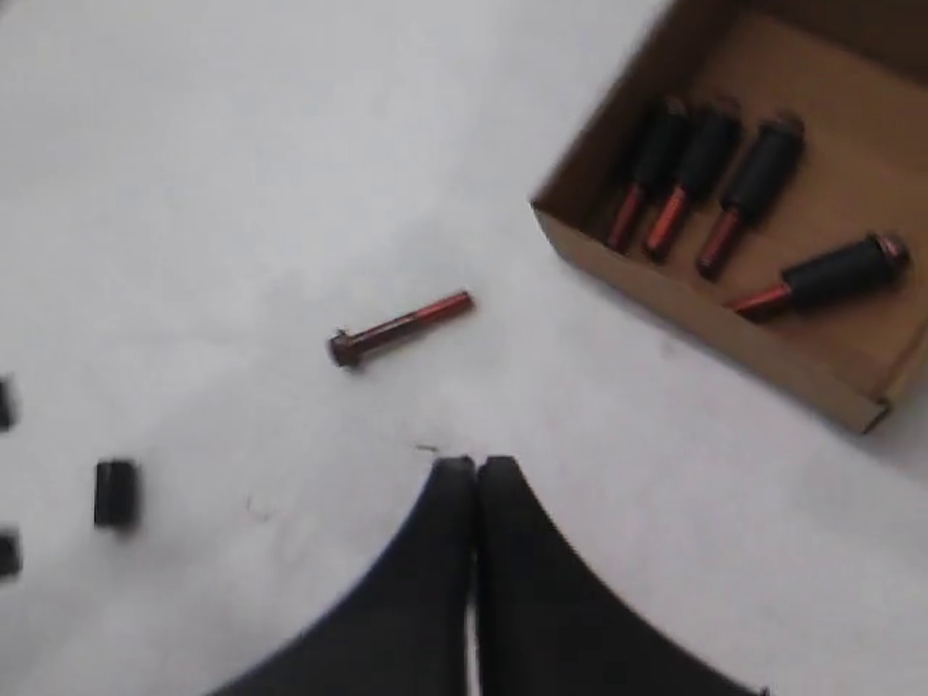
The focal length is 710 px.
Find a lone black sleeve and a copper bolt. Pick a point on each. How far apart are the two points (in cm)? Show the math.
Lone black sleeve: at (118, 495), depth: about 34.6 cm
Copper bolt: at (399, 328), depth: about 33.5 cm
Gap in the image plane: about 15.8 cm
Depth gap = 34.6 - 33.5 = 1.1 cm
Distance = sqrt(gap in the image plane^2 + depth gap^2) = sqrt(15.8^2 + 1.1^2) = 15.8 cm
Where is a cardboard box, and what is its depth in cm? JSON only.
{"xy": [696, 311], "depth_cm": 26.5}
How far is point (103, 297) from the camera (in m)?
0.389
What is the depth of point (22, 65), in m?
0.450
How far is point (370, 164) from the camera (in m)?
0.367
